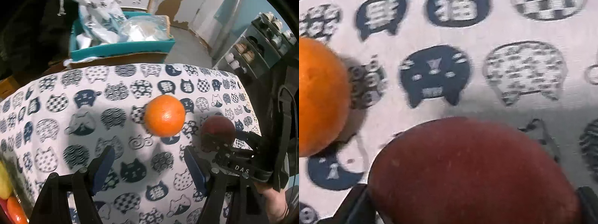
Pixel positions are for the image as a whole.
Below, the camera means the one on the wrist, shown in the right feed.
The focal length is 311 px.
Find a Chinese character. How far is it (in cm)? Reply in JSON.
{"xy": [458, 4], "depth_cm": 17.2}
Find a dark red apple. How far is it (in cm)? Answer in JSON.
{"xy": [480, 213], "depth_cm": 8.5}
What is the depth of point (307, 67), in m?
0.129
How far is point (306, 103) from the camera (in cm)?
12.8
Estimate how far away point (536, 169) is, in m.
0.094
